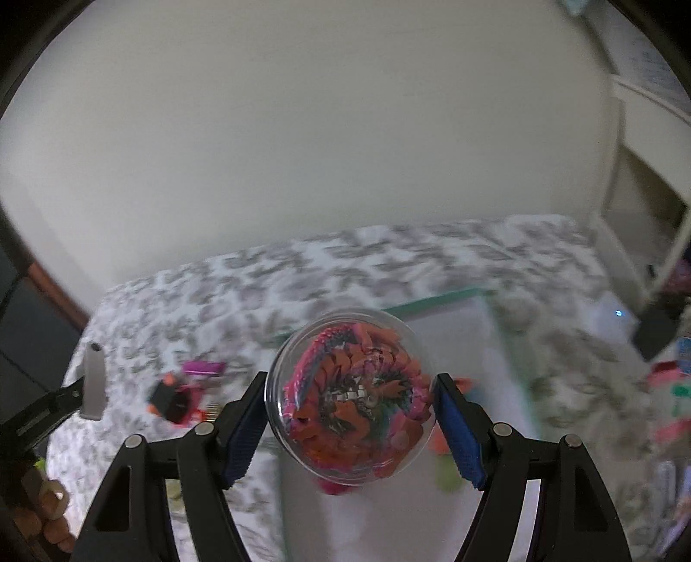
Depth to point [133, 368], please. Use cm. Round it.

37 cm

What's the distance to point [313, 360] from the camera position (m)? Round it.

0.09 m

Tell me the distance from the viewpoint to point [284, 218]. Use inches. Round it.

17 in

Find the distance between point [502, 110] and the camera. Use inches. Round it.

10 in

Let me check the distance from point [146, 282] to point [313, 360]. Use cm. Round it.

69 cm

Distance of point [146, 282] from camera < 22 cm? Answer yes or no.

No

